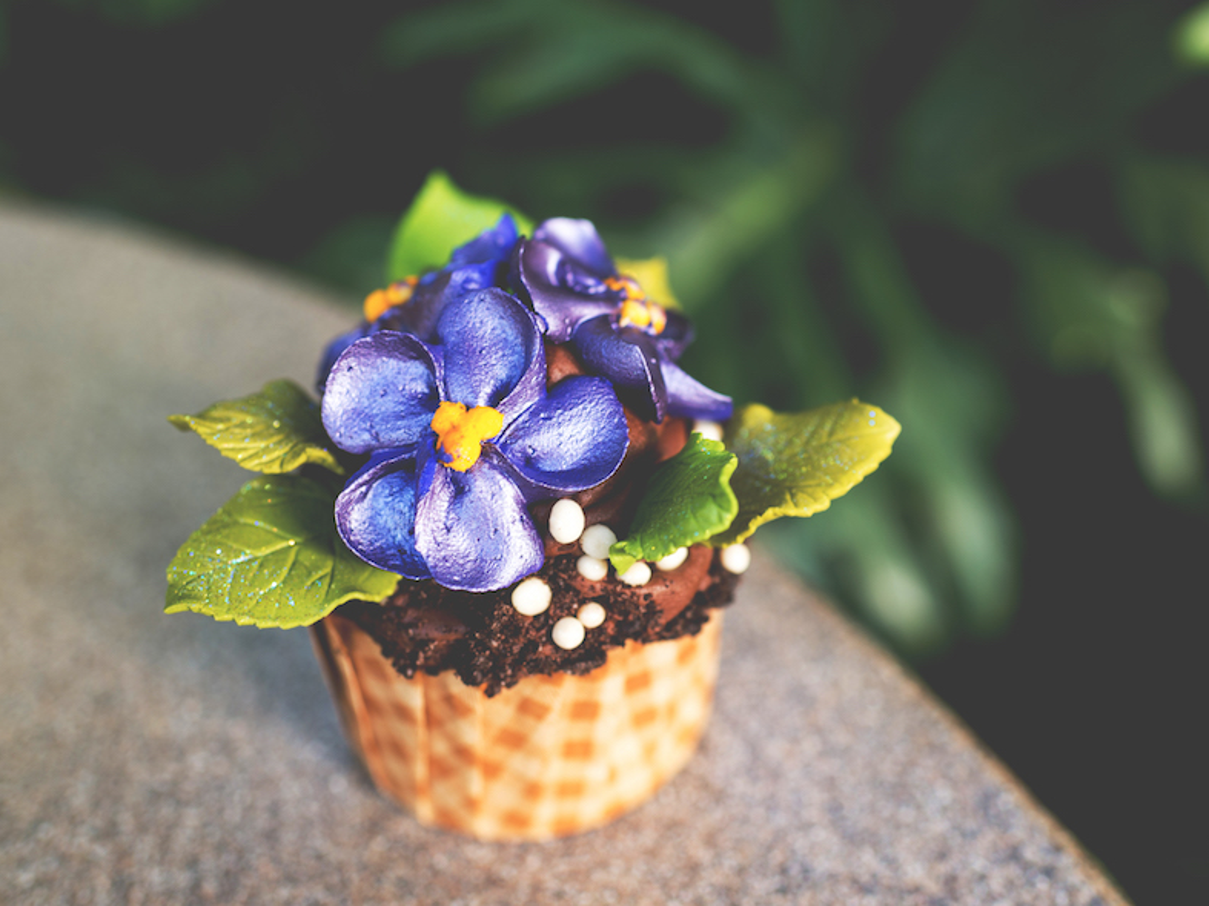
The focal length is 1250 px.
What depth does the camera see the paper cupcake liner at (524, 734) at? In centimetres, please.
It's 19 centimetres away.

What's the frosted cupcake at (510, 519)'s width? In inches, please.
Approximately 3 inches.

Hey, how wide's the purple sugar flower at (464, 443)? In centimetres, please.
4 centimetres

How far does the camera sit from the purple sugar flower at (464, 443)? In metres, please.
About 0.17 metres.

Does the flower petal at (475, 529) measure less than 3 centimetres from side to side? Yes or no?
Yes

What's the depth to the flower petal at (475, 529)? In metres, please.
Estimated at 0.17 metres.

